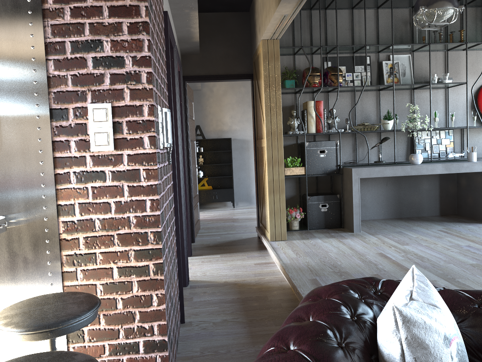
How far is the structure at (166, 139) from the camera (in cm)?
282.8
